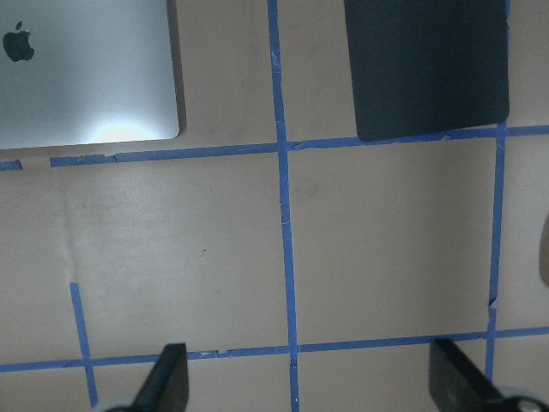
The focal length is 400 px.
Query: How far away does the spot at pixel (419, 298) sit from the point where this was shot? A rough figure will do.
Result: Around 47cm.
Query: Give an estimate of the distance between the spot at pixel (311, 140) and the spot at pixel (457, 326). A rough figure will do.
Result: It's about 28cm.
Query: distance from camera to the spot at pixel (443, 284)? A rough figure will do.
Result: The camera is 47cm from the spot at pixel (443, 284).
Query: Determine the distance from the spot at pixel (172, 332) to the spot at pixel (443, 284). A rough figure will do.
Result: 32cm
Query: How far does the spot at pixel (419, 298) sit from the spot at pixel (425, 249)? A rough figure will do.
Result: It's about 6cm.
Query: Say the depth of the spot at pixel (311, 140). A rough figure will do.
Result: The camera is 43cm from the spot at pixel (311, 140).
